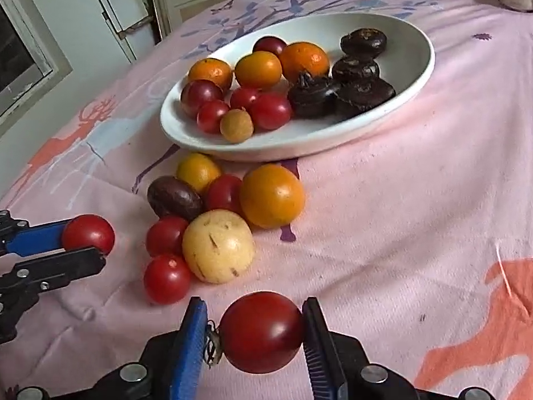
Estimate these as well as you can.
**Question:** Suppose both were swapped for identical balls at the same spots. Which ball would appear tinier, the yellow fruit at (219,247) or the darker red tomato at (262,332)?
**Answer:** The yellow fruit

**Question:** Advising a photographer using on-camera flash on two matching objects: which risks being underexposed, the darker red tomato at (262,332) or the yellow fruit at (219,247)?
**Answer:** The yellow fruit

